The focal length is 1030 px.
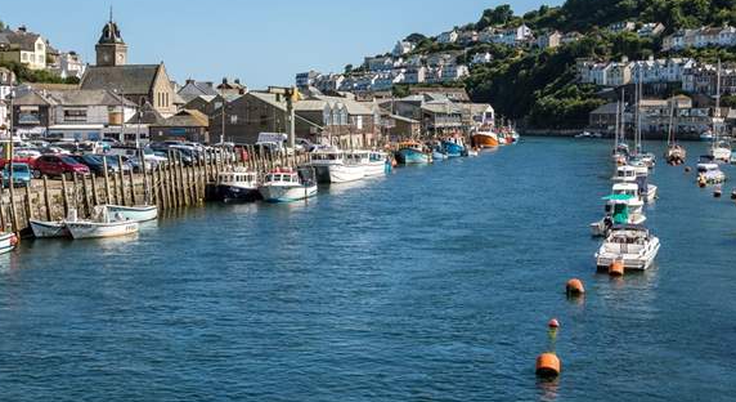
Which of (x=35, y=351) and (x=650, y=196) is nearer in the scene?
(x=35, y=351)

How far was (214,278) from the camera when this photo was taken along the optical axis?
42.8 m

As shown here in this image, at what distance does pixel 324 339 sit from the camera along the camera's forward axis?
32.4 meters

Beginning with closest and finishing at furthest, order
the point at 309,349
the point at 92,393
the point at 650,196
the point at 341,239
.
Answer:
the point at 92,393, the point at 309,349, the point at 341,239, the point at 650,196

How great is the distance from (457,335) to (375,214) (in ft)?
120

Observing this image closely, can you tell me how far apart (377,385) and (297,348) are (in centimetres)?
452

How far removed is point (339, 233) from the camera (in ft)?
193

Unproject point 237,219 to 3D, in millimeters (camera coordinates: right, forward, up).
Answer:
(-8261, 65117, -1167)

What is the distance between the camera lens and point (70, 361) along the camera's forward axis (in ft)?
95.4

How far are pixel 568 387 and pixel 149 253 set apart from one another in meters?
27.2

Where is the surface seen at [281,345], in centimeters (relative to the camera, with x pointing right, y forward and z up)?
(-264, 3141, -438)

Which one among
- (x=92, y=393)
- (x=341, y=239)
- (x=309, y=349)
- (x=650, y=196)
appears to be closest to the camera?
(x=92, y=393)

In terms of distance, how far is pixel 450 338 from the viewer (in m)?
32.8

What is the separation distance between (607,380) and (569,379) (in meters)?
1.03

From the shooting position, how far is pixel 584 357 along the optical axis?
3063 cm

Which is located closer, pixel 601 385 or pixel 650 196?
pixel 601 385

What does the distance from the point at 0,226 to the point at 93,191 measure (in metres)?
9.56

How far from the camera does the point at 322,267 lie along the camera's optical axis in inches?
1826

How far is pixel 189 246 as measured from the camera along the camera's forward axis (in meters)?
52.2

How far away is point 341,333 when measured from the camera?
109 ft

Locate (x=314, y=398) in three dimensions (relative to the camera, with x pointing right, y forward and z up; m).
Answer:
(-1.35, 26.10, -4.95)

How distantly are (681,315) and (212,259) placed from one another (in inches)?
850

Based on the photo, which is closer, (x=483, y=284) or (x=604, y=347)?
(x=604, y=347)
